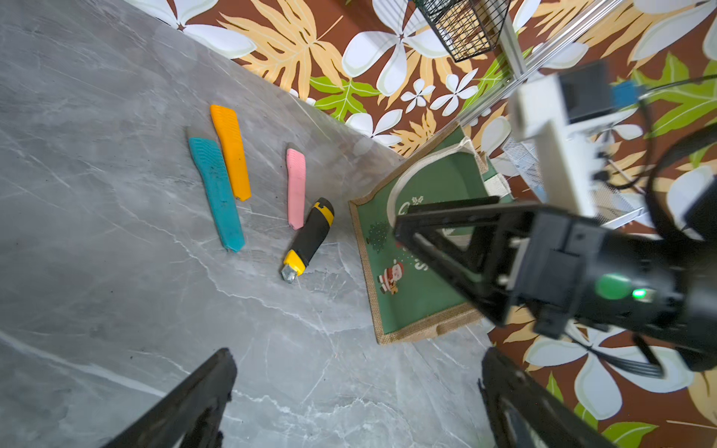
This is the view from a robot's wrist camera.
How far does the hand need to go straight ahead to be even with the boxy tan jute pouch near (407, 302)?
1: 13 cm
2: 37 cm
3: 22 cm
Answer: 3
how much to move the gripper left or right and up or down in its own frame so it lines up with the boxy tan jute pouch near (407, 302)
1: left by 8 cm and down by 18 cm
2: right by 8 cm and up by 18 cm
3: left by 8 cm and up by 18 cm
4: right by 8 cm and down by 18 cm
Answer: 4
